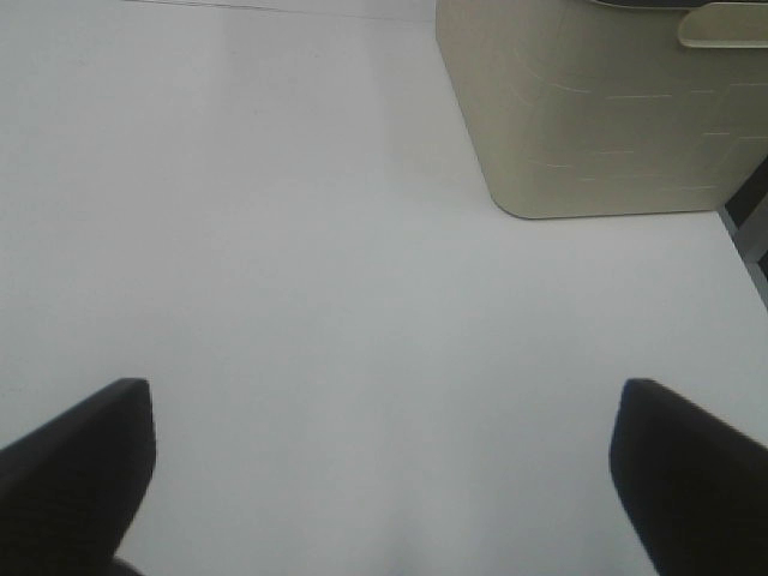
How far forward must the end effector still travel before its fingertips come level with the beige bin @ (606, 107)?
Estimated 308 mm.
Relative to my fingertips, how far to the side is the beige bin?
Probably 154 mm to the right.
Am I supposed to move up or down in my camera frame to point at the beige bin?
Up from the camera's view.
